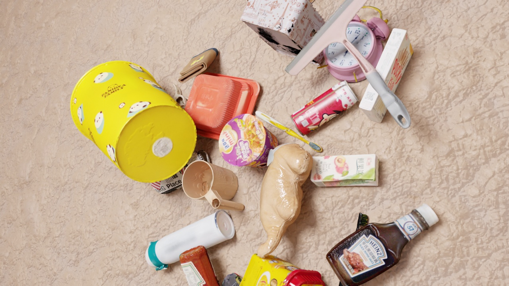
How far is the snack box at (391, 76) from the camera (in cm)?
68.0
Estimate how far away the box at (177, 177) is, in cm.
88.4
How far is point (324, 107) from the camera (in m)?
0.720
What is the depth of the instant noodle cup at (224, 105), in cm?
87.3
